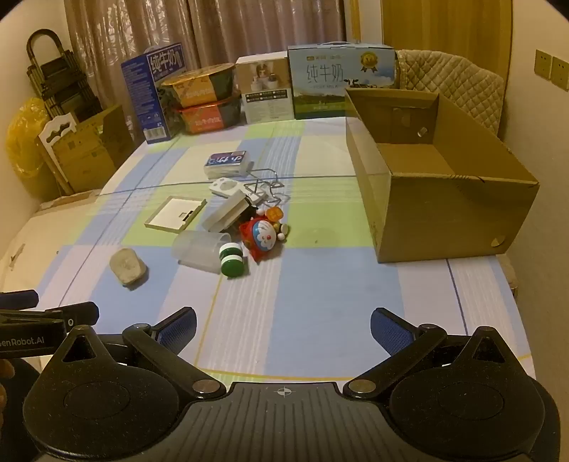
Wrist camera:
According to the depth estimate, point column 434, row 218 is 10.1 inches from the camera.
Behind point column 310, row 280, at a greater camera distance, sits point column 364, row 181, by 2.2 inches.
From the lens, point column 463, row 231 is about 10.4 inches away.
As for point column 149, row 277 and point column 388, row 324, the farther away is point column 149, row 277.
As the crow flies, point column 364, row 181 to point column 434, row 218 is 5.5 inches.
